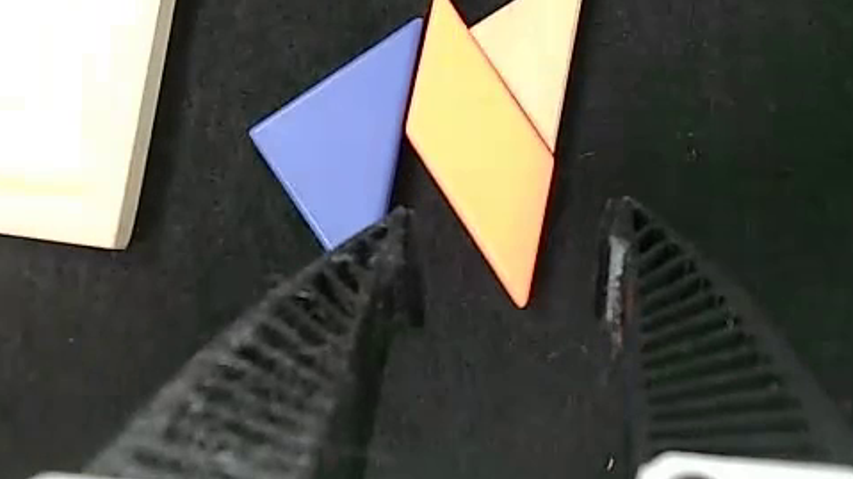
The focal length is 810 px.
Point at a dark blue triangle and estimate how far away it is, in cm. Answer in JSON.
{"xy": [342, 130], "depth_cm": 18.4}
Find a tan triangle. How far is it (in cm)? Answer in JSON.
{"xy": [540, 41], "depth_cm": 18.8}
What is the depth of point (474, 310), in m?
0.188
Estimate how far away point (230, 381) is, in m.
0.095
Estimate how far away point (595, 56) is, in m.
0.197
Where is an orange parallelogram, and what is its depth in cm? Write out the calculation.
Position in the image: (481, 139)
Endpoints: (435, 177), (528, 118)
Size in the image = √((528 − 435)² + (177 − 118)²) = 110 px
True size ≈ 2.5 cm
Distance = focal length × true size ÷ size in the image = 810 × 2.5 ÷ 110 = 18.4 cm
